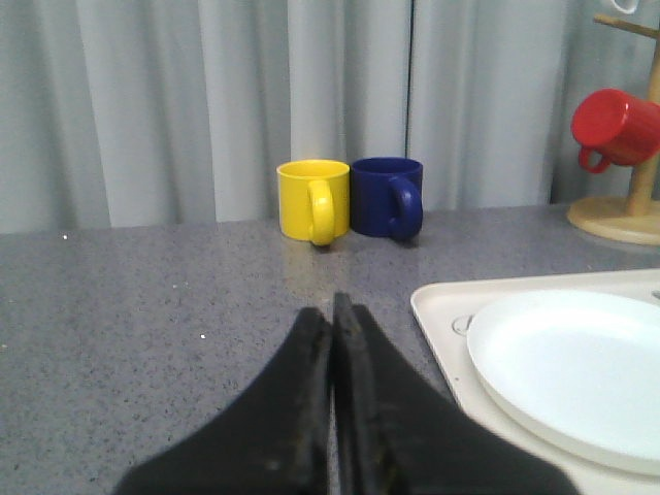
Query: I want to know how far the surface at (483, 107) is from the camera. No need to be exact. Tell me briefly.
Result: Approximately 26 inches.
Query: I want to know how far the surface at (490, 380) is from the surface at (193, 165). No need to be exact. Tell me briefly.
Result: Estimated: 19 inches.
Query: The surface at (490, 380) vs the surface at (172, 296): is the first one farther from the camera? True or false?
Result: False
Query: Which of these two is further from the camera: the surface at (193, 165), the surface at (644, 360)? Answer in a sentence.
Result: The surface at (193, 165) is the farther one.
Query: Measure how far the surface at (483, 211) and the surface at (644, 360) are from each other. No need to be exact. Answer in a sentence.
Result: That's roughly 13 inches.
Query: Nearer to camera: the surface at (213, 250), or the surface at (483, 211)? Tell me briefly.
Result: The surface at (213, 250).
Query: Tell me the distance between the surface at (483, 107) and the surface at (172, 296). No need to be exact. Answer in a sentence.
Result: I'd say 18 inches.
